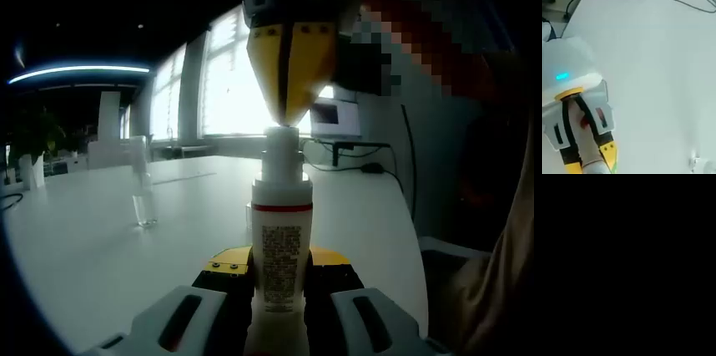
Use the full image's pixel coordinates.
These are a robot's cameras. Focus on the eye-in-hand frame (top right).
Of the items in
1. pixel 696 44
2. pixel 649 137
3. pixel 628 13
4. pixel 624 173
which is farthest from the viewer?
pixel 696 44

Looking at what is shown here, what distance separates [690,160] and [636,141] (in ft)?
0.419

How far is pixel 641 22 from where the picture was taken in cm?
32.1

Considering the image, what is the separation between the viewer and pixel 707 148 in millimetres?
282

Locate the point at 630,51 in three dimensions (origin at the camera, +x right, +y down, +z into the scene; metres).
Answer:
(0.005, -0.069, 0.286)

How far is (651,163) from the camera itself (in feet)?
0.770

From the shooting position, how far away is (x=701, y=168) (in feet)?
0.867

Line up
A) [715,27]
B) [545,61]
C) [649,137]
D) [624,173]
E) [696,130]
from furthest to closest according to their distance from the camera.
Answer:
[715,27] → [696,130] → [649,137] → [624,173] → [545,61]

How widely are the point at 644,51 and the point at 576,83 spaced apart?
207 mm

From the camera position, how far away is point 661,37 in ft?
1.061

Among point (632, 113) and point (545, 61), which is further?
point (632, 113)

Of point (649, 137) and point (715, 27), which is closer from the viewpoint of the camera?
point (649, 137)

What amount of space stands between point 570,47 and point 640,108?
170 mm

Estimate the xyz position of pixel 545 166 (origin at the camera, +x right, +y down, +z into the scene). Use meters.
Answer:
(-0.127, 0.121, 0.182)

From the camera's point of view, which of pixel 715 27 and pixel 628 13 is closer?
pixel 628 13

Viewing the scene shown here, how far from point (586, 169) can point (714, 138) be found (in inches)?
11.61

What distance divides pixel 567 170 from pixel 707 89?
0.328 m

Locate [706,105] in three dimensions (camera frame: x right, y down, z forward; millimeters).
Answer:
(178, 33, 311)

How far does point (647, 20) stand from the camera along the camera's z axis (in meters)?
0.329

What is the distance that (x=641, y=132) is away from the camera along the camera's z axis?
245 mm

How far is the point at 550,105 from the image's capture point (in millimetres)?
159

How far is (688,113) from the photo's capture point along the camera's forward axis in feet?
0.941

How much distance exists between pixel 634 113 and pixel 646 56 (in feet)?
0.383
